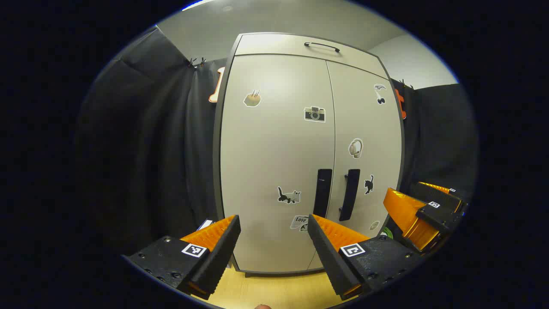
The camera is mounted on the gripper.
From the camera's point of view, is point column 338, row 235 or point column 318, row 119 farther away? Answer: Point column 318, row 119
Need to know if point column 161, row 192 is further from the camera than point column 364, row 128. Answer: Yes
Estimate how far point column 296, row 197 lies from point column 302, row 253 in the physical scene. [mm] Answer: 227 mm
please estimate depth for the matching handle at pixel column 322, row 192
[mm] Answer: 248 mm
